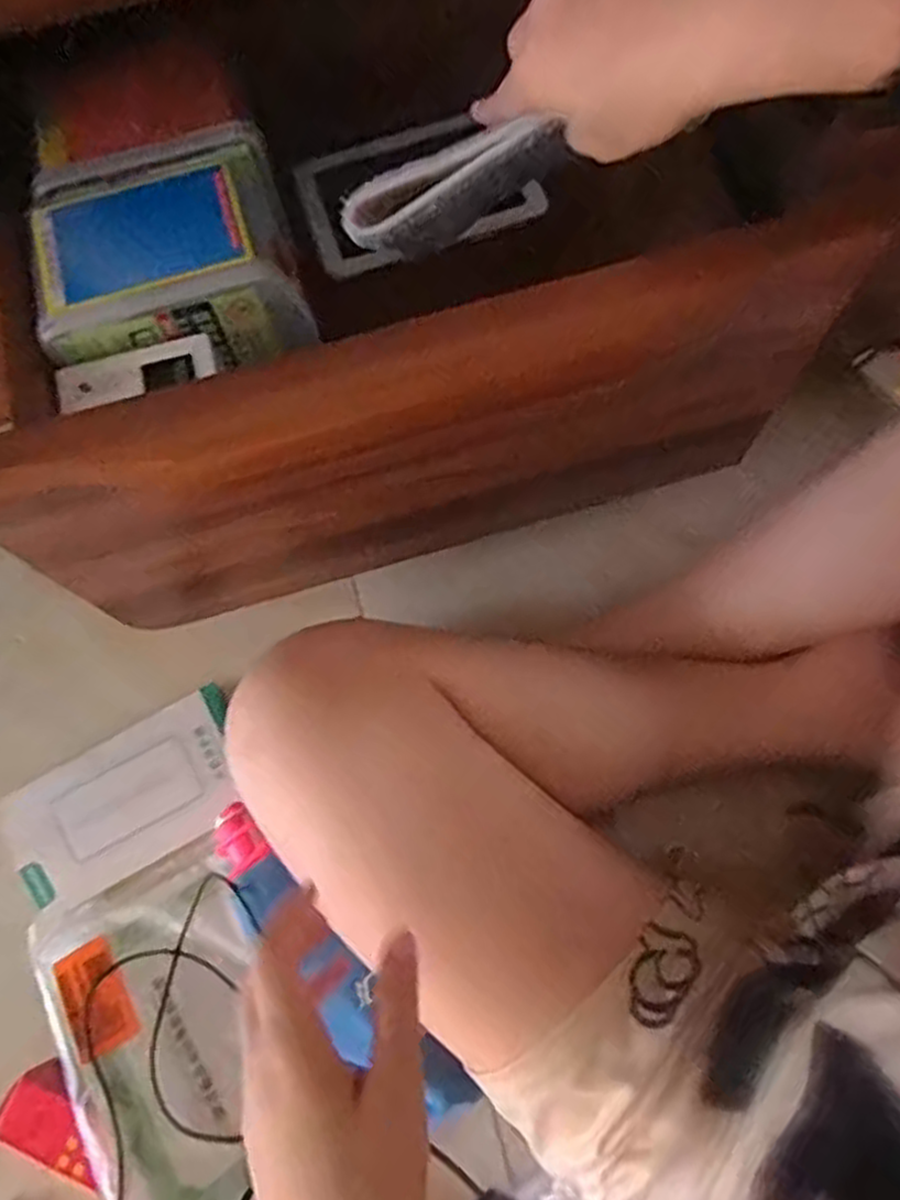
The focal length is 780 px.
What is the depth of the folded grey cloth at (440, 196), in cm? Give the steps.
Edge pixels: (347, 238), (567, 142)
Actual span ~ 12.2 cm
Apparent span = sqrt((567 - 347)**2 + (238 - 142)**2) = 240 px
Distance from the camera = focal length * actual span / apparent span = 780 * 12.2 / 240 = 39.6 cm
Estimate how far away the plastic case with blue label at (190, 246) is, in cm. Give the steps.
Edge pixels: (33, 246), (292, 246)
Actual span ~ 16.4 cm
Apparent span = 292 - 33 = 259 px
Distance from the camera = focal length * actual span / apparent span = 780 * 16.4 / 259 = 49.4 cm
